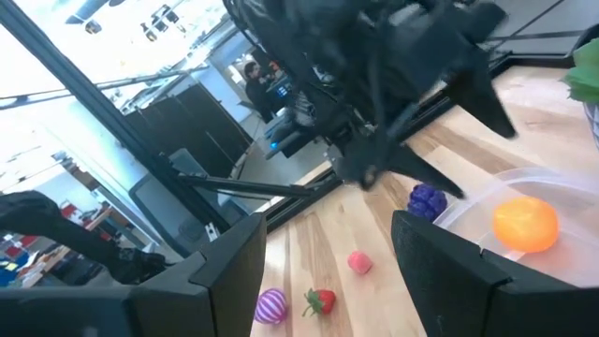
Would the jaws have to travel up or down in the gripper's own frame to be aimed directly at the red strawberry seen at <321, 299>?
down
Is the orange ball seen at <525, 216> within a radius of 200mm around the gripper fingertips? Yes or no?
no
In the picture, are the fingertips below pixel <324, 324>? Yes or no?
no
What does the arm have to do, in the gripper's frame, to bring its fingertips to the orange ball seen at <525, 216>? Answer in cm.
right: 20.3cm / down: 8.6cm / forward: 15.7cm
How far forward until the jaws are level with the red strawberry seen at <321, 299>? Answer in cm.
22.9cm
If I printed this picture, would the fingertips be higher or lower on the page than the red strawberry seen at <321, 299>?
higher
